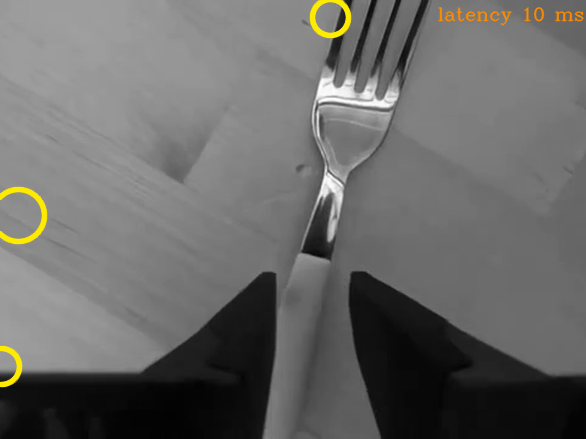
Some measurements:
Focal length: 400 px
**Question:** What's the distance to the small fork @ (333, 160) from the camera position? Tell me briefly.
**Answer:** 12.1 cm or so.

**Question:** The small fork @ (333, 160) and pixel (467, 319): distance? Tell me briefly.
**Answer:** Estimated: 6.4 cm.

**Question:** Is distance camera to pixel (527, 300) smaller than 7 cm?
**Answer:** no

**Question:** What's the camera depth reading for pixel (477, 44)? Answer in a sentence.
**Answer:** That's 12.1 cm.

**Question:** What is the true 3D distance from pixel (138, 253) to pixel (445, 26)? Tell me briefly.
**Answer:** Straight line: 11.9 cm.

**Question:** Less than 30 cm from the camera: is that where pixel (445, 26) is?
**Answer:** yes

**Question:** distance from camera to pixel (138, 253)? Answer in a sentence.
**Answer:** The depth is 12.3 cm.

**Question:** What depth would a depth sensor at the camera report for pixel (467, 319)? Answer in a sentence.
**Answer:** Pixel (467, 319) sits about 12.2 cm away.

